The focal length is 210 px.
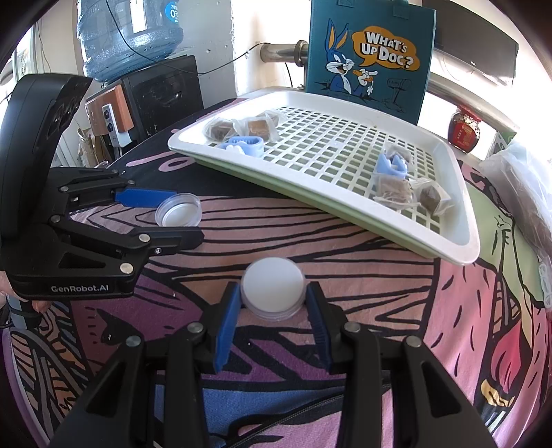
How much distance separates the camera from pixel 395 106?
31.8 centimetres

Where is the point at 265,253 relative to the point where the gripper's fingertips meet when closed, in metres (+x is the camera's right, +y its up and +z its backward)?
(-0.006, 0.022, -0.018)

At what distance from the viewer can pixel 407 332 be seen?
0.105 metres

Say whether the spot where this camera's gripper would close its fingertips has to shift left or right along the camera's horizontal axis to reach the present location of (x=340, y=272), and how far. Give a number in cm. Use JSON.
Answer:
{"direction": "right", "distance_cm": 4.4}

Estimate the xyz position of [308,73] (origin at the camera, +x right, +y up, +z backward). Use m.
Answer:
(0.077, 0.346, -0.359)

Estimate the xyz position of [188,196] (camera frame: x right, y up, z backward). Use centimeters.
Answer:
(-7.4, 3.1, -17.2)

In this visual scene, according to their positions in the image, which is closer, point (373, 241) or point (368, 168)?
point (373, 241)

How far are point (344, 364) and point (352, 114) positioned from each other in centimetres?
33.9

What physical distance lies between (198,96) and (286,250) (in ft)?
1.666

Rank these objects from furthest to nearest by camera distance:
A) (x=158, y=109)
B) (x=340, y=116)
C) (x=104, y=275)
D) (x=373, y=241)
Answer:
(x=158, y=109) > (x=340, y=116) > (x=373, y=241) > (x=104, y=275)

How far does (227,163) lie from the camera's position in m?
0.159

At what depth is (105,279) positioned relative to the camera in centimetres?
7.5

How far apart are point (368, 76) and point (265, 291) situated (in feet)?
1.468

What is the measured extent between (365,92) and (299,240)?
387 mm

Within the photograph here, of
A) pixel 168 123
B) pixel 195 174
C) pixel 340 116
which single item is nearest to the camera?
pixel 195 174

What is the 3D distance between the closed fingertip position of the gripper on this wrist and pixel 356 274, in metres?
0.056

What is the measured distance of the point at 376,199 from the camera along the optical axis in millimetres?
150

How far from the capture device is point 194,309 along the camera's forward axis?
120 millimetres

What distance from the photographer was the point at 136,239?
0.103 m

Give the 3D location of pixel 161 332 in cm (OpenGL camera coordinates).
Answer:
(-7.0, -6.2, -10.9)

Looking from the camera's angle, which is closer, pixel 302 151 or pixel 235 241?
pixel 235 241

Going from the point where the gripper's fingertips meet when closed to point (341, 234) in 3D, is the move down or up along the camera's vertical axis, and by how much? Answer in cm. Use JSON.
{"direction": "up", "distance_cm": 3.5}

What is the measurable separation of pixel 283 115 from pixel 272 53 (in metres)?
0.369

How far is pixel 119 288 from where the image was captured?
0.273 feet

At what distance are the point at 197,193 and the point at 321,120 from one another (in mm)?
216

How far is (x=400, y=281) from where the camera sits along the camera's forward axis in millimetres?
129

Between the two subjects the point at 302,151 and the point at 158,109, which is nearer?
the point at 302,151
